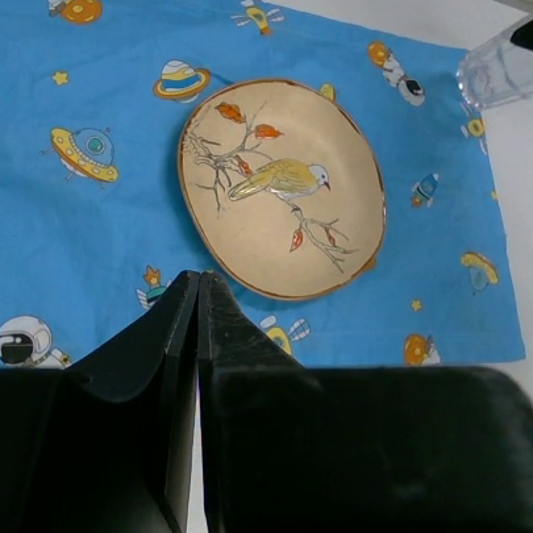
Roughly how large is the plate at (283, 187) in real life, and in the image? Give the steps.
True span ≈ 19.4 cm
Edges: (232, 86), (334, 289)
Apparent span = sqrt((334 - 232)^2 + (289 - 86)^2) = 227 px
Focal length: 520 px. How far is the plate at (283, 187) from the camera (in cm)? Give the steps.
Distance from the camera = focal length * true span / apparent span = 520 * 19.4 / 227 = 44.4 cm
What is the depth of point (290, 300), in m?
0.410
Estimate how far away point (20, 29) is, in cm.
40.2
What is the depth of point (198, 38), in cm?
46.2
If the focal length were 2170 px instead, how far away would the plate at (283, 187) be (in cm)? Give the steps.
Distance from the camera = focal length * true span / apparent span = 2170 * 19.4 / 227 = 185.5 cm
